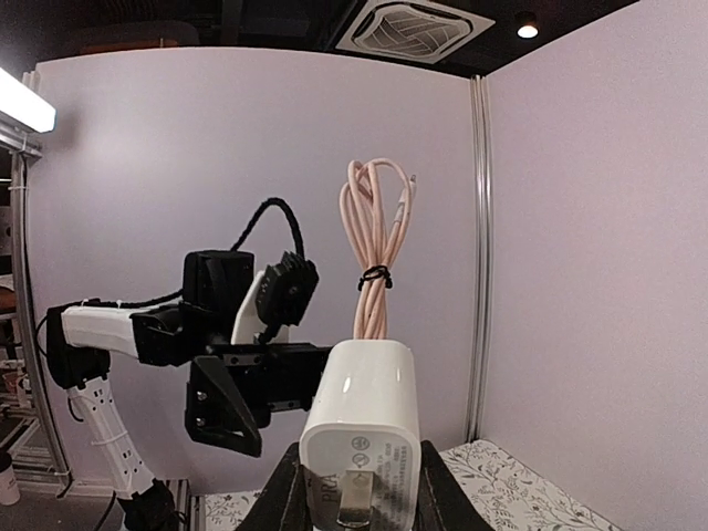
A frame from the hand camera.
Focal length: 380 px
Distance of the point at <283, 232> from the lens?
Approximately 72.7 cm.
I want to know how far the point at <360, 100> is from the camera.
Approximately 75.8 cm.
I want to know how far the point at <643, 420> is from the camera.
Approximately 46.9 cm.
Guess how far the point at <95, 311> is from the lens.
Approximately 39.7 cm.
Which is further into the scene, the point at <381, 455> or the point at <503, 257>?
The point at <503, 257>.
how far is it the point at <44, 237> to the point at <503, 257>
Approximately 99.1 cm.
